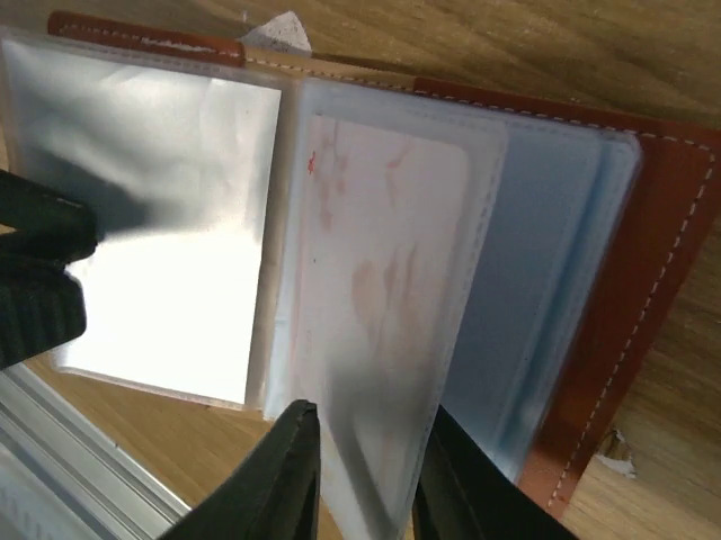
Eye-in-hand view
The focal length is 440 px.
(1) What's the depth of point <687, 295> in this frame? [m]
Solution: Roughly 0.08 meters
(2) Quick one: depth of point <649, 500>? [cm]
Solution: Roughly 10 centimeters
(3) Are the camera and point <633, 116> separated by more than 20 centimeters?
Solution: No
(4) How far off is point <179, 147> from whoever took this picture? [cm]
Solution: Roughly 11 centimeters
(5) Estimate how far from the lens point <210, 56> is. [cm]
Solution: Roughly 10 centimeters
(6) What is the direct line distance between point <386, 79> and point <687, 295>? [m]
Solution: Roughly 0.07 meters
